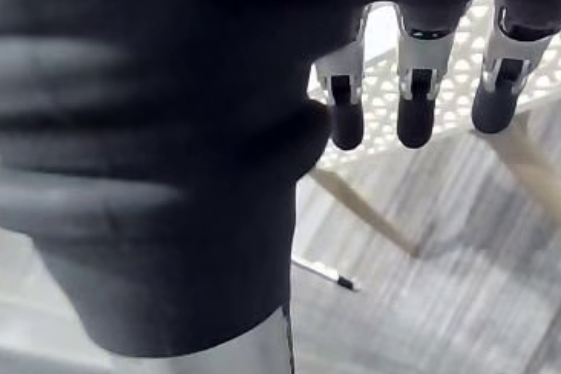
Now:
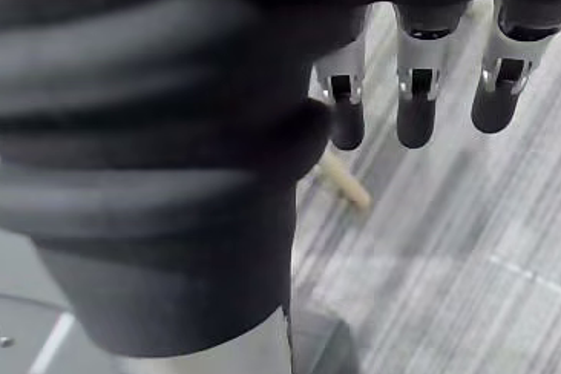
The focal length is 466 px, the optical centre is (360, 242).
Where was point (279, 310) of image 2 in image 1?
on the gripper
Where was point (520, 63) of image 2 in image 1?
on the gripper
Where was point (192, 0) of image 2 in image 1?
on the gripper
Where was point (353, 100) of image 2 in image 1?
on the gripper
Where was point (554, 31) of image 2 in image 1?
on the gripper
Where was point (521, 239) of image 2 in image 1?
out of view
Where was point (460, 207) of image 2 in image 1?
out of view
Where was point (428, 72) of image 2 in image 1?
on the gripper
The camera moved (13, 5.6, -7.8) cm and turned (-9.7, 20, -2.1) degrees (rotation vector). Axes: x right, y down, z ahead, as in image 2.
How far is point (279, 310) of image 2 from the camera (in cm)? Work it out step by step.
Match in image 1: it moves with the camera, so can't triangulate
Estimated depth ≈ 6.0 cm
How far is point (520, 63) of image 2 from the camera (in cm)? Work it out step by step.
Match in image 1: it moves with the camera, so can't triangulate
Estimated depth ≈ 13.3 cm
